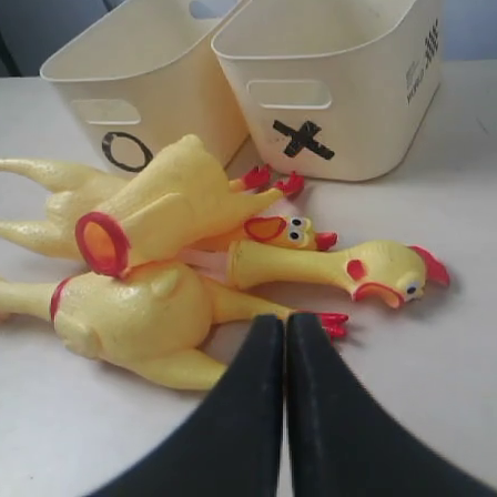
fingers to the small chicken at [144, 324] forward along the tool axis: 222 millimetres
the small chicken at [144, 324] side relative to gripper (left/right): left
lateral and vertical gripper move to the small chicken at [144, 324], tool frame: left 92 millimetres, down 133 millimetres
